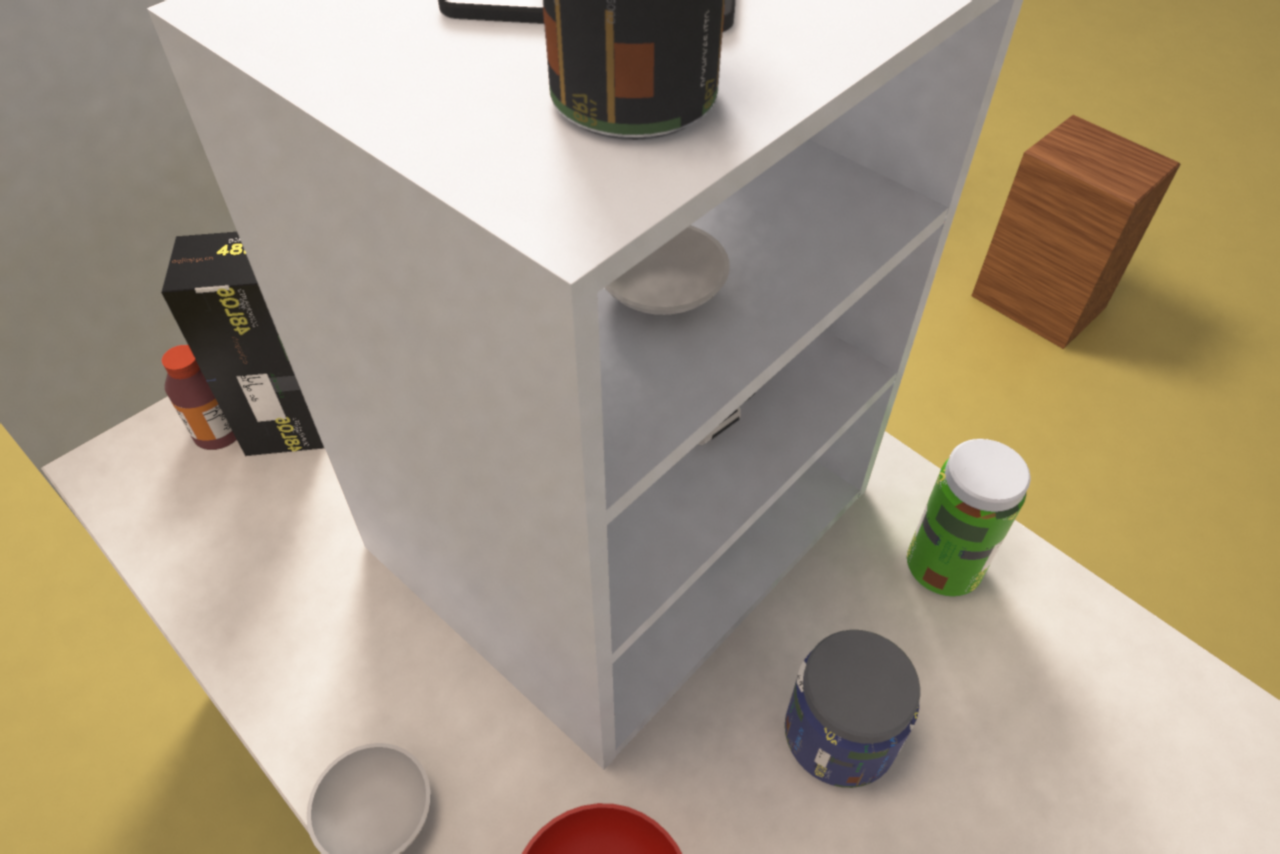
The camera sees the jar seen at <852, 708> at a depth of 0.659 m.
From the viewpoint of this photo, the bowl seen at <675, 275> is 0.582 m away.
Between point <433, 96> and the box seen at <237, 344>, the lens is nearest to point <433, 96>.
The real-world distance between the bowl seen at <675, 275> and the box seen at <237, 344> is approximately 0.422 m.
